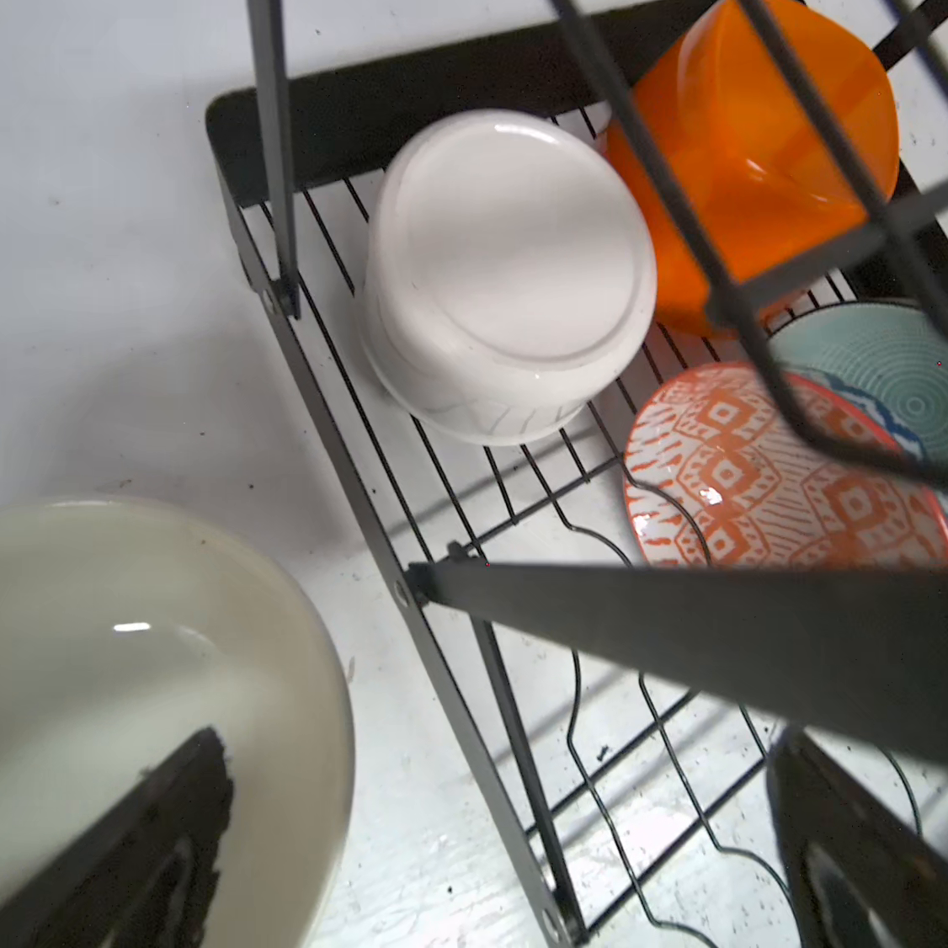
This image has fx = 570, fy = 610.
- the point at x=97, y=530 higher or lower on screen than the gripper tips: higher
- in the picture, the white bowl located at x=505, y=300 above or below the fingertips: above
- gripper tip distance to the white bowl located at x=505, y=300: 12.7 centimetres
